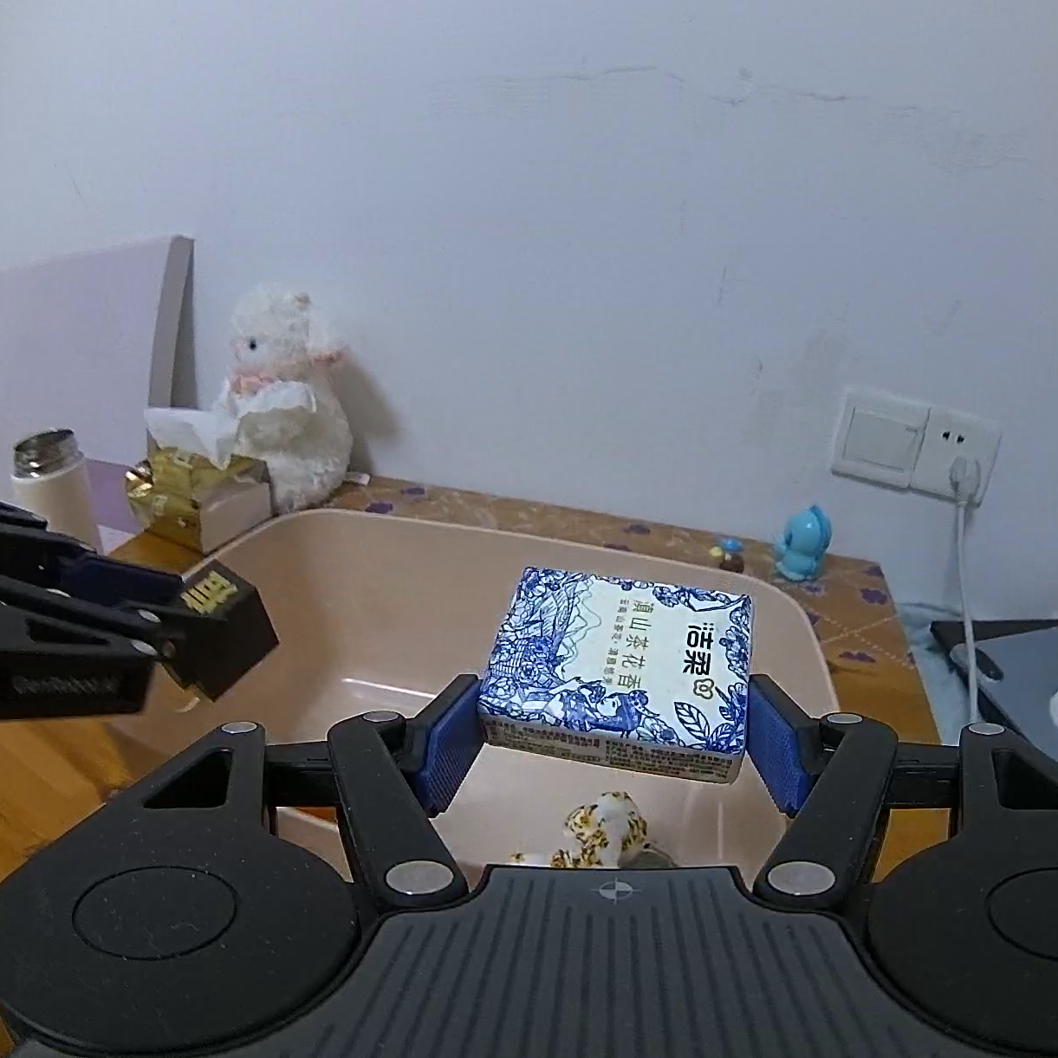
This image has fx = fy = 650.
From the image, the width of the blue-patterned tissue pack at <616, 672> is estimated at 2.2 in.
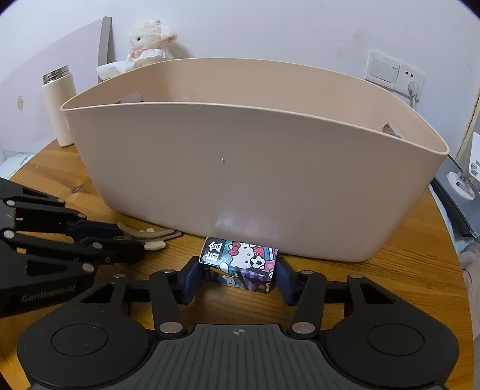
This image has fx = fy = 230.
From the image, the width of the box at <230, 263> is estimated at 1.2 in.
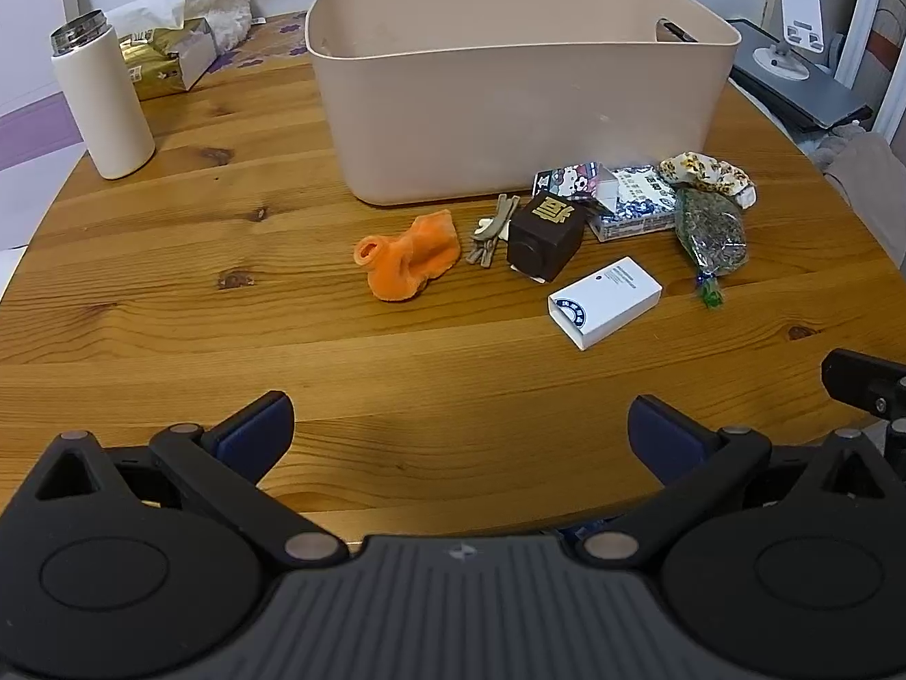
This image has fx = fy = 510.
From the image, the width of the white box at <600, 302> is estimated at 1.4 in.
